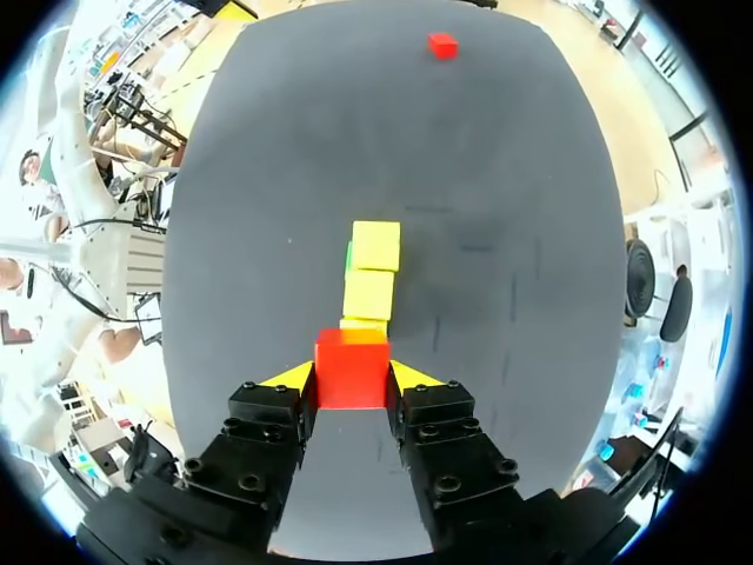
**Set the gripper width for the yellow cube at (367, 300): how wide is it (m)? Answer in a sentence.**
Edge to edge, the yellow cube at (367, 300) spans 0.030 metres.

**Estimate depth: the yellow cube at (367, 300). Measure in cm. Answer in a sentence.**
From the viewpoint of this photo, the yellow cube at (367, 300) is 15.6 centimetres away.

